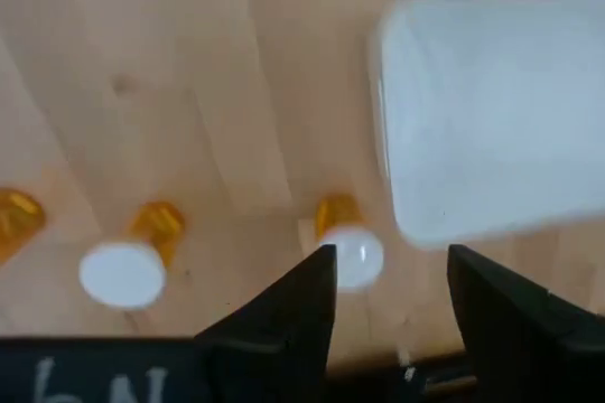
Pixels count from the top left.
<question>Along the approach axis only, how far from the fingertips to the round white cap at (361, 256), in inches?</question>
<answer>about 4 inches</answer>
